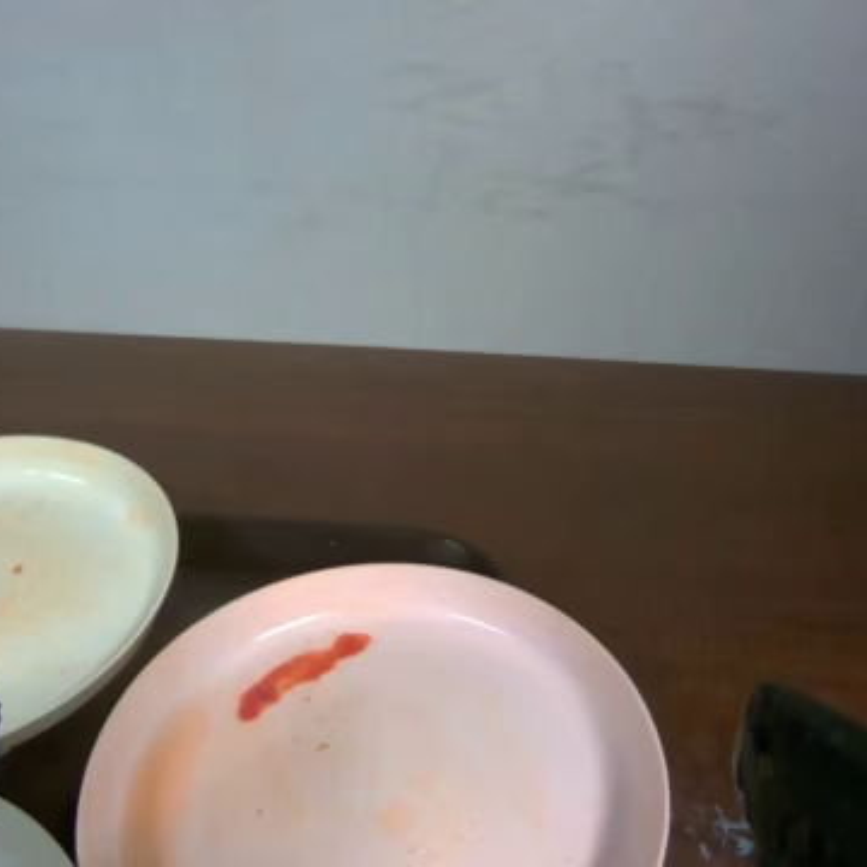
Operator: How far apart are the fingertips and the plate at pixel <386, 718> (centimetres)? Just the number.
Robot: 21.6
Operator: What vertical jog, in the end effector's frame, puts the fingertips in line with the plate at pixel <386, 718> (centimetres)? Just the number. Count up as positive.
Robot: -15.2
